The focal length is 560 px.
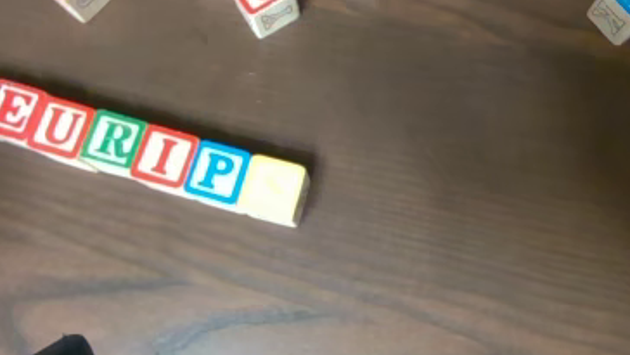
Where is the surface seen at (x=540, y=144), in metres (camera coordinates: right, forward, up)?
(0.134, 0.320, 0.019)

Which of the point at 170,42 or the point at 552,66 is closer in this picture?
the point at 552,66

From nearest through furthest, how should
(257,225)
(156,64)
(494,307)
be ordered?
(494,307), (257,225), (156,64)

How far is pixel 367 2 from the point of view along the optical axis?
13.73 inches

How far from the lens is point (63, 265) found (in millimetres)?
329

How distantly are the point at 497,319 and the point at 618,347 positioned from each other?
0.222ft

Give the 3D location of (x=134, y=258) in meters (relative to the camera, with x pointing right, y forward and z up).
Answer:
(-0.100, 0.327, -0.046)

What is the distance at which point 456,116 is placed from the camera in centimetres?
32.8

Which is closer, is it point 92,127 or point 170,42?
point 92,127

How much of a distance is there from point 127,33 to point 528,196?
0.262 meters

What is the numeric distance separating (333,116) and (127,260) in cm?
14.2

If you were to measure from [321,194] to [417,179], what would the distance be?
2.23 inches

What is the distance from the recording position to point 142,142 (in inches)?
12.07

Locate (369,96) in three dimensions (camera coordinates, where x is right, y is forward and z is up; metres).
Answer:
(0.034, 0.335, 0.049)

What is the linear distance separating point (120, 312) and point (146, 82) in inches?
5.31

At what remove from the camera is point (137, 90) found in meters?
0.348

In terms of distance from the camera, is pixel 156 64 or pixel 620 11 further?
pixel 156 64

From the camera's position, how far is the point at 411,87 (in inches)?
13.17

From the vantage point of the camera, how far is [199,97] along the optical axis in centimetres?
34.4

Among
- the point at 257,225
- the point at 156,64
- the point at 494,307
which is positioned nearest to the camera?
the point at 494,307

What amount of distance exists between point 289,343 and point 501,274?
123 mm

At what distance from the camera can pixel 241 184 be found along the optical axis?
0.975 feet

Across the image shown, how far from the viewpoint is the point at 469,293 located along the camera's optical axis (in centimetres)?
30.5
